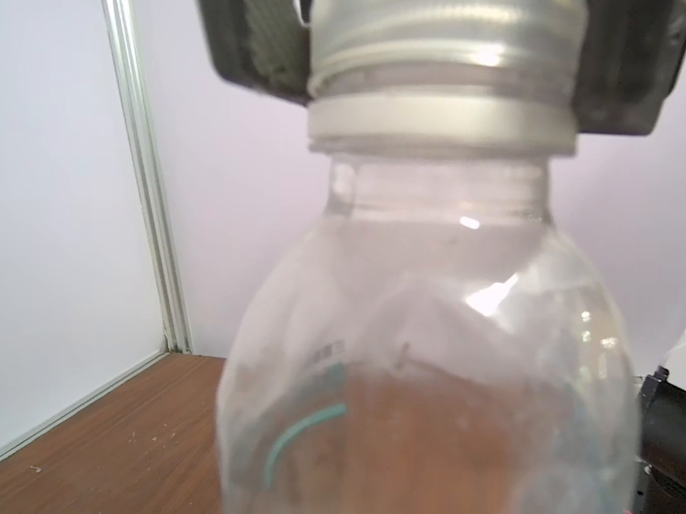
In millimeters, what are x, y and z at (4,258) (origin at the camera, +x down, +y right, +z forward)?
(4, -414, 589)

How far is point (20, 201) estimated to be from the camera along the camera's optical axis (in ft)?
1.985

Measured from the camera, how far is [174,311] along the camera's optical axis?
814mm

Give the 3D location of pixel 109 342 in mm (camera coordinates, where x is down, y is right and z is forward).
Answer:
(129, -364, 729)

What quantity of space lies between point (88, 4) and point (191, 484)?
617 mm

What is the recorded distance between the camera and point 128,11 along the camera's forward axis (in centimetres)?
70.4

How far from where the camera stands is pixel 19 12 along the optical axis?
59.9 centimetres

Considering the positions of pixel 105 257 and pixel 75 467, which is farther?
pixel 105 257

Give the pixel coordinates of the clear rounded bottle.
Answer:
(422, 406)

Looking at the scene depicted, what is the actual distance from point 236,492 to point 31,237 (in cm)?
67.6

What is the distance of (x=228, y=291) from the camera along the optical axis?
2.555ft

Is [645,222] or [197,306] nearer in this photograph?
[645,222]

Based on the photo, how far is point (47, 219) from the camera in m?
0.635

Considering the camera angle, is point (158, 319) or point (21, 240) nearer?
point (21, 240)

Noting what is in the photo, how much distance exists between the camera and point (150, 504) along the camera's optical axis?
1.546 ft

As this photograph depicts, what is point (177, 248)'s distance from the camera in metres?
0.790

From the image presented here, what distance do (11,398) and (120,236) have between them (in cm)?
25.4

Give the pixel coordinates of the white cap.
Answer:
(445, 19)

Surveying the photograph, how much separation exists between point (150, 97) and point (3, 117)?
7.81 inches
